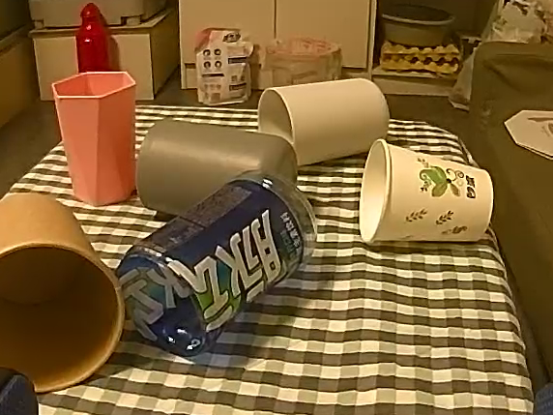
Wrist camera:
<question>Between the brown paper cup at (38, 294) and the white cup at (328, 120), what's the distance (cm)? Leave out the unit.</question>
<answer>27.6</answer>
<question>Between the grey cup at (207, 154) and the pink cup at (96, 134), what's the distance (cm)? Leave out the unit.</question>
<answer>9.3</answer>
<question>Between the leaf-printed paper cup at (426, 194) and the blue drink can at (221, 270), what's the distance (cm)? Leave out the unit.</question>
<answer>15.5</answer>
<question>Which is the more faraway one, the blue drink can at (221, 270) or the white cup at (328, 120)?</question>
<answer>white cup</answer>
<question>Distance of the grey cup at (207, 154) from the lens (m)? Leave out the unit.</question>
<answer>0.409</answer>
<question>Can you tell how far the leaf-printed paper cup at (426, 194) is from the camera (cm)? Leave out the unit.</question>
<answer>38.4</answer>
